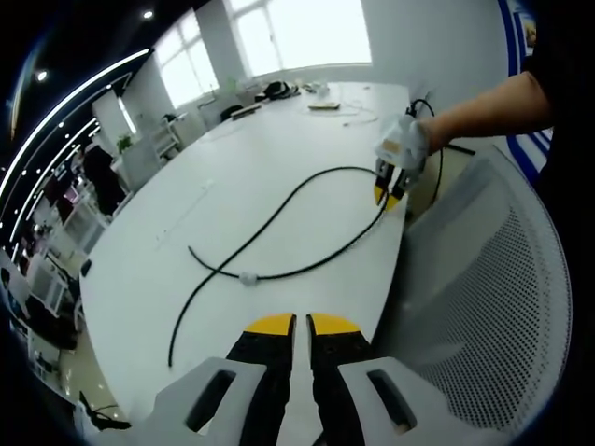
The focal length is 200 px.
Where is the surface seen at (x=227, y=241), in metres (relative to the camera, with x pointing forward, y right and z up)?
(0.425, -0.158, -0.041)

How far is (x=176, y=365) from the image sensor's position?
0.801ft

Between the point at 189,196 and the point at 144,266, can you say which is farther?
the point at 189,196

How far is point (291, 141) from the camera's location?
27.26 inches

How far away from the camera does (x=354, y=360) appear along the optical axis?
2.33 inches

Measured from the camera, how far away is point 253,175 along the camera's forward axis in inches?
22.96

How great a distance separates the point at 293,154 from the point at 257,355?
24.46 inches

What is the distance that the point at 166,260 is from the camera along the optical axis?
0.42 m

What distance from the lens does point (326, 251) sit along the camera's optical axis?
1.165 ft

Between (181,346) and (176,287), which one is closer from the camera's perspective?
(181,346)

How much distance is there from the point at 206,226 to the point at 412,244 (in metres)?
0.47

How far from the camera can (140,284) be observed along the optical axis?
39.1cm

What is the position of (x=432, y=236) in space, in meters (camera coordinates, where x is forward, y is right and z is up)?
(0.256, 0.209, -0.021)

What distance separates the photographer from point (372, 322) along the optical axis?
0.25m

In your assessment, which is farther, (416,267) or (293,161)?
(293,161)

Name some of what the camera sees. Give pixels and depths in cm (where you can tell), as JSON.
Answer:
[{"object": "gland", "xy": [247, 277], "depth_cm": 34.5}, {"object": "grey mesh chair", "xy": [485, 308]}]

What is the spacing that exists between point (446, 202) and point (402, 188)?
3.50 inches

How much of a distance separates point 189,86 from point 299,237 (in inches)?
149.25
